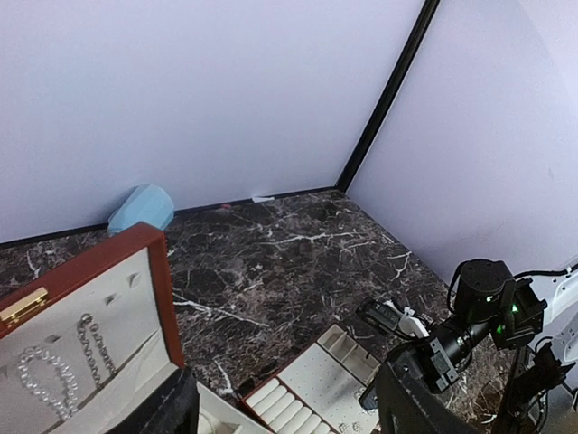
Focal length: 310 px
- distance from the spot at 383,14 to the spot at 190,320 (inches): 30
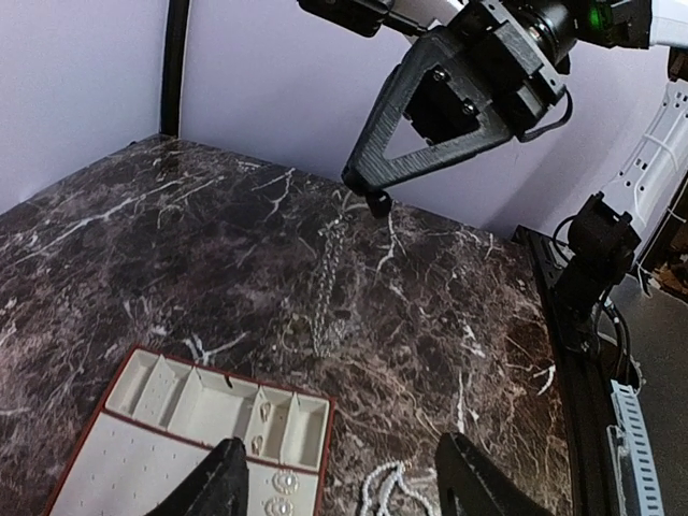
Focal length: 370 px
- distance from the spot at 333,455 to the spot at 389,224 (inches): 14
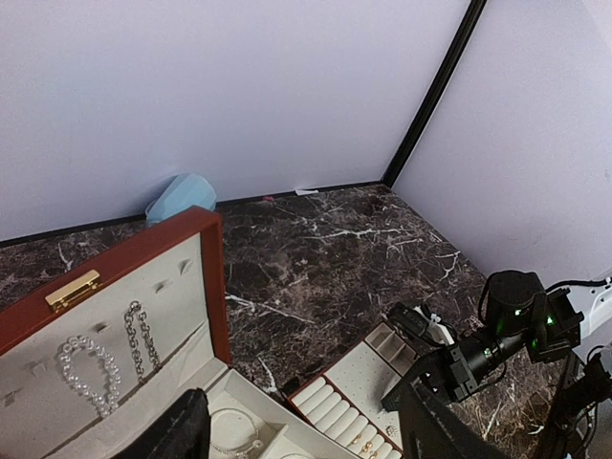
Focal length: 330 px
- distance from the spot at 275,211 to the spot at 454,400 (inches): 18
